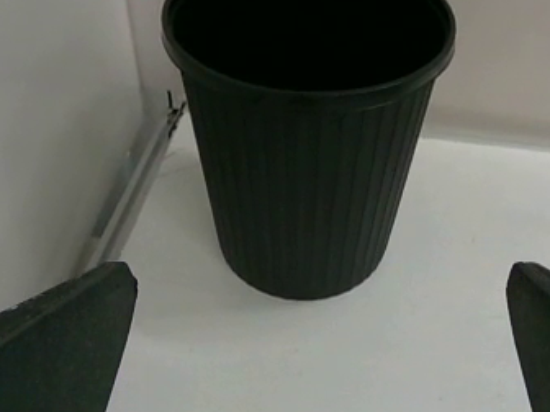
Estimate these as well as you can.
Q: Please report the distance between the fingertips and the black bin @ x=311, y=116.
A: 0.314 metres.
